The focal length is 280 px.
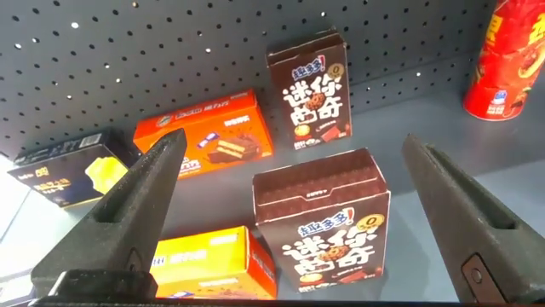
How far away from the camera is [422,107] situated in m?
0.424

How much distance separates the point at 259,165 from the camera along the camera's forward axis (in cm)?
42.8

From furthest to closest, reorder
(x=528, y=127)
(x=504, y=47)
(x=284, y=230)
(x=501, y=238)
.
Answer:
(x=528, y=127) → (x=504, y=47) → (x=284, y=230) → (x=501, y=238)

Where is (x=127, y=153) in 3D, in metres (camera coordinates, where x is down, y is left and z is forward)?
(-0.007, 0.228, 0.434)

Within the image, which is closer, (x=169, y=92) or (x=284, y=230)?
(x=284, y=230)

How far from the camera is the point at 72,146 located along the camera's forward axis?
39.6 cm

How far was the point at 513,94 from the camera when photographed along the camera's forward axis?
0.338 meters

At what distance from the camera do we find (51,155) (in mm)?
393

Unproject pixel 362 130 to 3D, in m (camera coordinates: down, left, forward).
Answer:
(-0.040, -0.132, 0.423)

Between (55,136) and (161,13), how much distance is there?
0.256 metres

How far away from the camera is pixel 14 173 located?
40.1cm

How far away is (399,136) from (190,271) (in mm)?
325

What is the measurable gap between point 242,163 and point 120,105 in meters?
0.190

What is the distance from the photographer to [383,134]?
40.9 cm

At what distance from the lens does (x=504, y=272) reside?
0.219ft

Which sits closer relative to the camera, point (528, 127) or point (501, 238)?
point (501, 238)

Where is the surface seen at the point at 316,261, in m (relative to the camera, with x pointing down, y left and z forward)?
(0.088, -0.036, 0.238)

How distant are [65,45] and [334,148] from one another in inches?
14.26

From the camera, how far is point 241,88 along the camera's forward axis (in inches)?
15.62

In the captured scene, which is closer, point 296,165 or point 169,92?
point 296,165

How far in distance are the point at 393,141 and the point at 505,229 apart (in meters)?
0.341

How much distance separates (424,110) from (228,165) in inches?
12.12

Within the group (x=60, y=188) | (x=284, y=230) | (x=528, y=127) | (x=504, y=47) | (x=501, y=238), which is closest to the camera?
(x=501, y=238)
